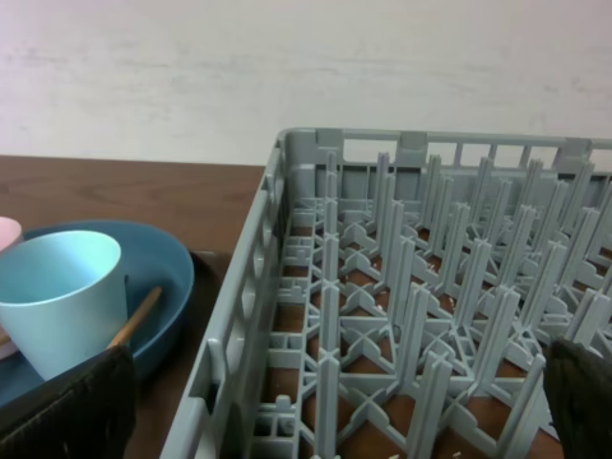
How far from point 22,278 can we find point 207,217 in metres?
0.23

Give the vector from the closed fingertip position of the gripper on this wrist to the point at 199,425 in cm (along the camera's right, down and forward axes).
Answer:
(-4.7, 4.2, 6.8)

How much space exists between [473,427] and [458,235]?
0.517 ft

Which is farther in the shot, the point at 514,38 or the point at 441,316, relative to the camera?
the point at 514,38

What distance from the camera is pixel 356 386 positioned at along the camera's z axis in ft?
0.89

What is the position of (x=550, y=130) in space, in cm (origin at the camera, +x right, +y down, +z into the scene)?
(34.4, -13.9, 55.8)

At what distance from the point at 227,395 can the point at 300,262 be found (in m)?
0.20

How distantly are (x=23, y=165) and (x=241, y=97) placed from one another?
1.100 ft

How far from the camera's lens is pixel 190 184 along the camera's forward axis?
22.54 inches

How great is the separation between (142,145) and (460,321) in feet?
1.70

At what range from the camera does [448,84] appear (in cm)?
54.3

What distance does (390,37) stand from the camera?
52.2cm

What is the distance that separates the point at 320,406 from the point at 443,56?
480mm

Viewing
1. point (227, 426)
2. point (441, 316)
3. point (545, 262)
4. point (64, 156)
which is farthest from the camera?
point (64, 156)

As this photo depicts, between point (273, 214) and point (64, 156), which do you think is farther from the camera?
point (64, 156)

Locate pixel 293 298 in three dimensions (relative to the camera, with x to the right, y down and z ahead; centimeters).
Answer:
(-1.0, 5.9, 35.2)

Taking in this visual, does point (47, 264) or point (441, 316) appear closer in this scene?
point (47, 264)

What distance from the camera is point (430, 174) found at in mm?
455

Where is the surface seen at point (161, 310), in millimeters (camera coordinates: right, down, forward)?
(-117, 66, 343)

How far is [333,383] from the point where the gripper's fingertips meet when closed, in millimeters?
110

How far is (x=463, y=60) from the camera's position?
526 mm

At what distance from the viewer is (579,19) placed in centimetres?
48.9

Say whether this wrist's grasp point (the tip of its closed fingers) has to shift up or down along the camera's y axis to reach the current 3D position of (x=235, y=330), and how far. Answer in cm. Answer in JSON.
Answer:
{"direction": "down", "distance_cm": 2.1}

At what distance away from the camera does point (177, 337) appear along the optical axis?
0.30 metres

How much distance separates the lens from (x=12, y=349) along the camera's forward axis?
30.6 centimetres

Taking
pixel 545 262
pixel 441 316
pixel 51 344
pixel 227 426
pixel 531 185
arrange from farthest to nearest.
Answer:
pixel 531 185, pixel 441 316, pixel 545 262, pixel 51 344, pixel 227 426

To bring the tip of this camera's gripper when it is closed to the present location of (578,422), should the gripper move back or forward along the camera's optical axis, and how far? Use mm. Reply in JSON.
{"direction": "back", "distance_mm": 20}
